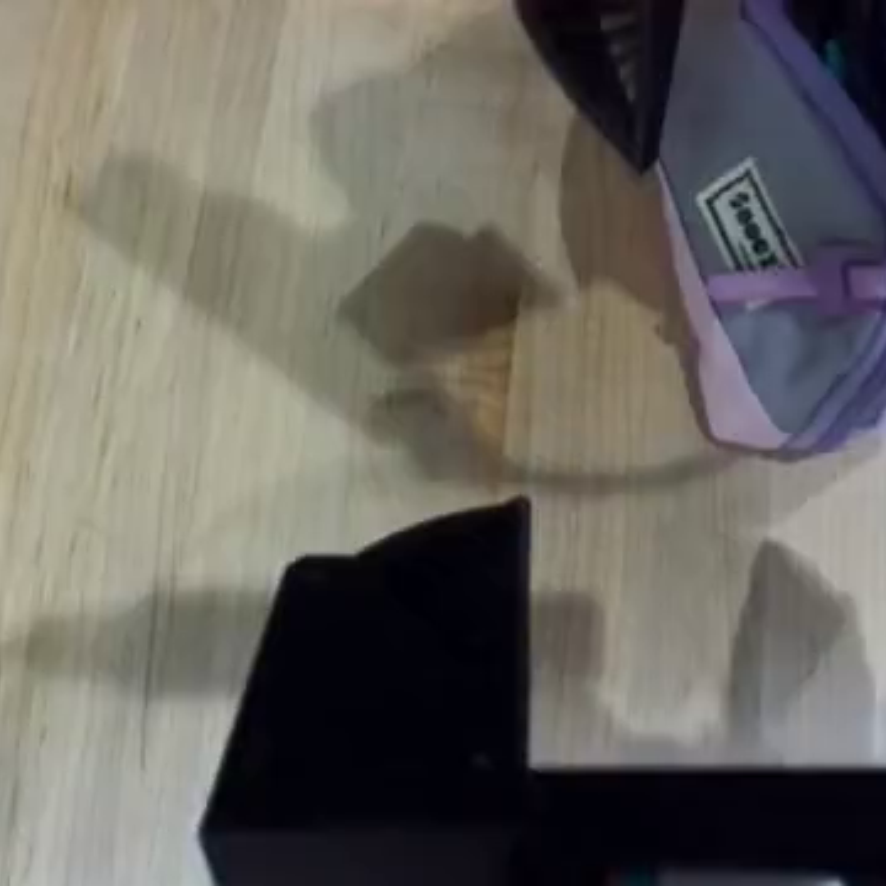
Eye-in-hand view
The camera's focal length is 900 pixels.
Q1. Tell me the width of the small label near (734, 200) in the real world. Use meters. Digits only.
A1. 0.020

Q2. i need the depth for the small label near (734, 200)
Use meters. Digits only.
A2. 0.263

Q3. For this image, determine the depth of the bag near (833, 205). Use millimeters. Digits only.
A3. 239

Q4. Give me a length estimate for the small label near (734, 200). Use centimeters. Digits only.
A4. 3.1

